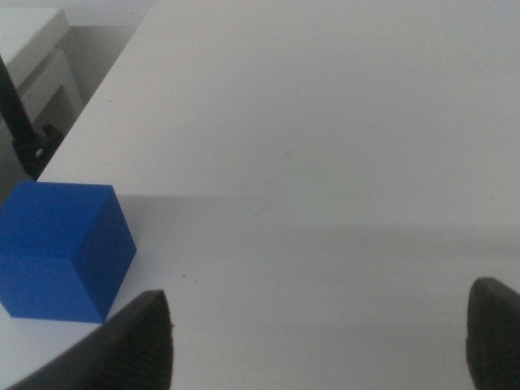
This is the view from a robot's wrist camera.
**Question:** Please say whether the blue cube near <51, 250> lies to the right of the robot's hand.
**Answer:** Nope

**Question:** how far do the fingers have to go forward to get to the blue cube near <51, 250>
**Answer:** Approximately 0.089 m

